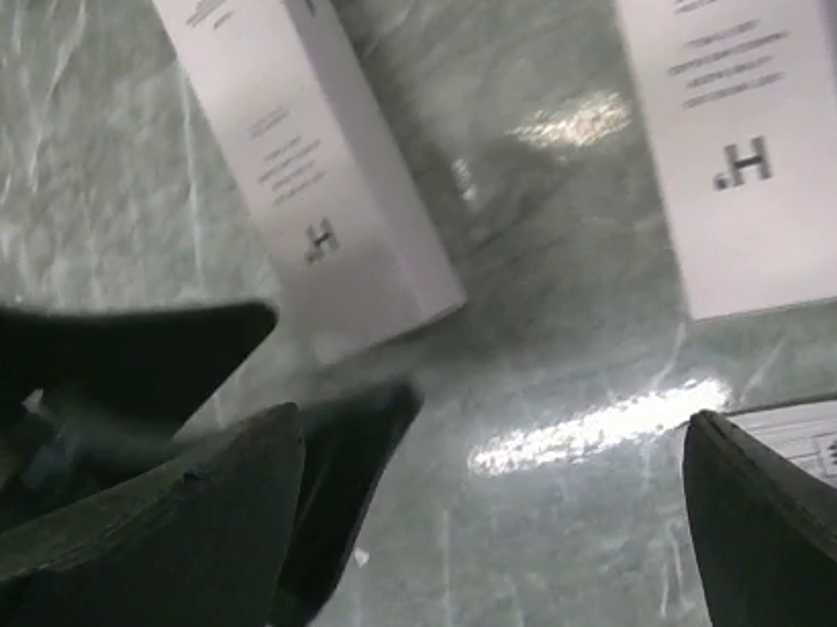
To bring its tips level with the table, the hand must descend 15.4 centimetres.
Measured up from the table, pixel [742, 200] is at 3.4 centimetres.
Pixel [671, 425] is 0.0 centimetres above the table.
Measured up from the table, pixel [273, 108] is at 3.2 centimetres.
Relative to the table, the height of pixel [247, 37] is 3.2 centimetres.
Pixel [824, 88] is 3.6 centimetres above the table.
